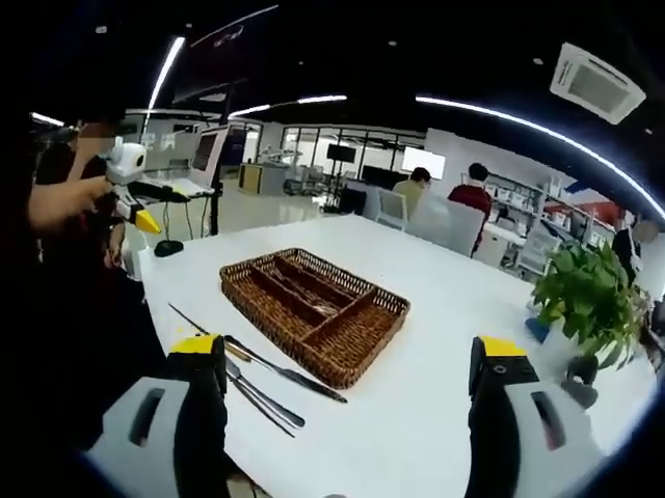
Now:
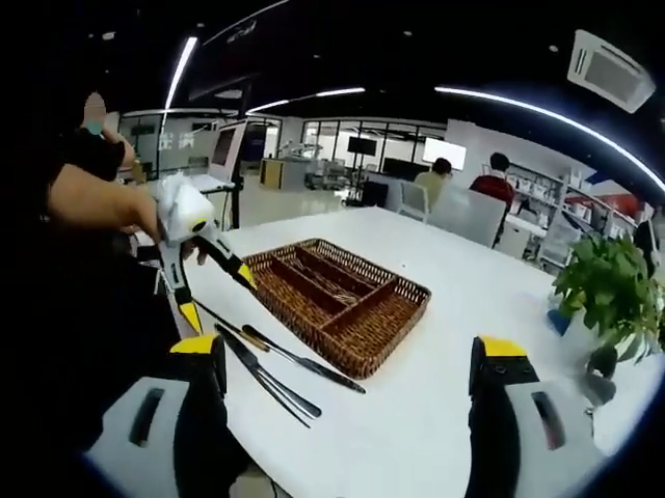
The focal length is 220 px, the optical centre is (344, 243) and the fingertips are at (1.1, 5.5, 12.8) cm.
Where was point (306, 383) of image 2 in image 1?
[288, 394]
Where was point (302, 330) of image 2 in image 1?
[283, 341]
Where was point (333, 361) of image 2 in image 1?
[314, 372]
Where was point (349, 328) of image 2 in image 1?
[329, 339]
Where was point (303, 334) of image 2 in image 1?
[284, 345]
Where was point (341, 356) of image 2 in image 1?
[322, 367]
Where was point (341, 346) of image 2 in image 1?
[322, 357]
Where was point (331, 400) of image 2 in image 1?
[314, 411]
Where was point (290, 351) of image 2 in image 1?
[271, 362]
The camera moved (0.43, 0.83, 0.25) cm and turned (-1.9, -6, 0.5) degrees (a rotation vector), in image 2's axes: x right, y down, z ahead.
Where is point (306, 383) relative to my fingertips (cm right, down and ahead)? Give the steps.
Same point in image 1: (288, 394)
Lens distortion: too large to triangulate
Depth ~ 26.4 cm
Right of the camera ~ -5.5 cm
Down from the camera ~ 20.1 cm
Offset = (right, down, depth) - fingertips = (-5.5, 20.1, 26.4) - (1.1, 5.5, 12.8) = (-6.6, 14.6, 13.6) cm
Would the fingertips close on that exact spot? no
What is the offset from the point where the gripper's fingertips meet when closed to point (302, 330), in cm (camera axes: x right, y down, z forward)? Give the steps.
Same point in image 1: (283, 341)
Lens distortion: small
Corrected for the turn = (283, 341) rotated by (1.9, 6, -0.5) degrees = (309, 331)
Disparity in x = 309 - 302 = 7 px, too small to triangulate
Depth ~ 33.0 cm
Right of the camera ~ -6.7 cm
Down from the camera ~ 14.1 cm
Offset = (right, down, depth) - fingertips = (-6.7, 14.1, 33.0) - (1.1, 5.5, 12.8) = (-7.8, 8.6, 20.2) cm
Would the fingertips close on that exact spot? no
